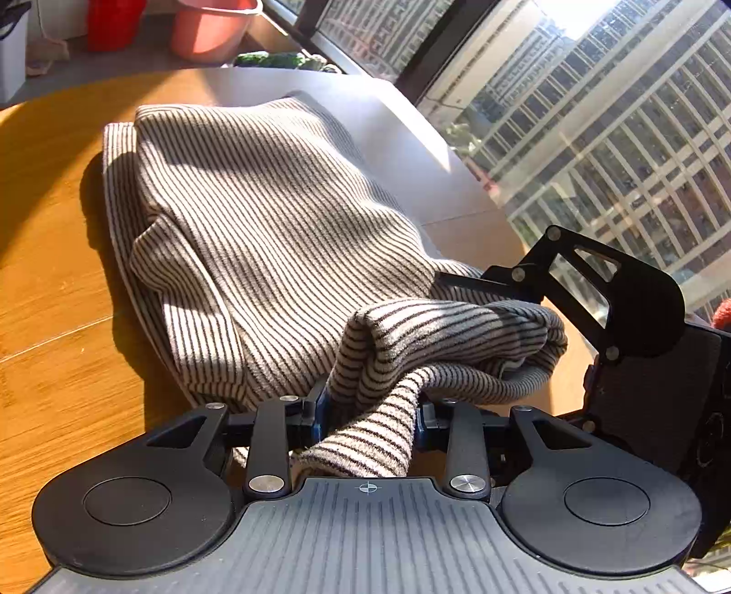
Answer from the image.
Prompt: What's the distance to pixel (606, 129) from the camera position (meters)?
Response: 0.637 m

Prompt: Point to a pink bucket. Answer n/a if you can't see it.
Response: (210, 27)

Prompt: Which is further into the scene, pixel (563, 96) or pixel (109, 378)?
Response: pixel (563, 96)

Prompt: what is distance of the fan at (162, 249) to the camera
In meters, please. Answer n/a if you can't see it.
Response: n/a

